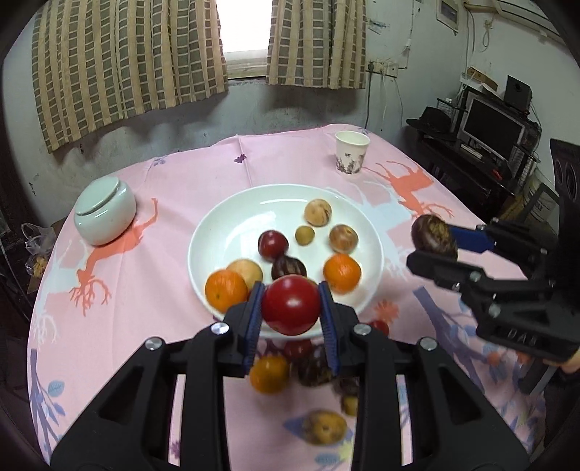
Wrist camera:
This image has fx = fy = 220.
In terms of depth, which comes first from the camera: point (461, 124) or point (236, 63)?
point (236, 63)
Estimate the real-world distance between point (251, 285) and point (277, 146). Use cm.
39.2
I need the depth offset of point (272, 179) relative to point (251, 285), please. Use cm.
19.0
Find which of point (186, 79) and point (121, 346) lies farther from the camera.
point (186, 79)
